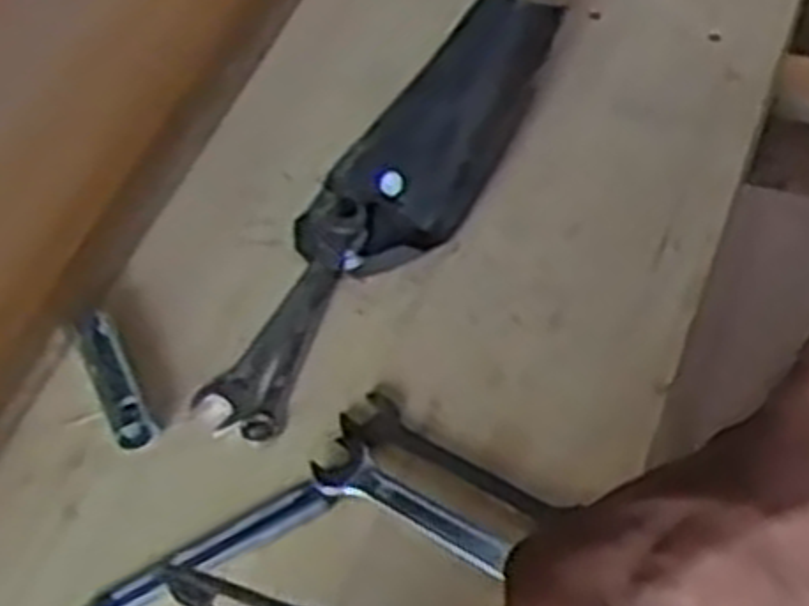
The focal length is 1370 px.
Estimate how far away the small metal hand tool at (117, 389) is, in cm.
63.0
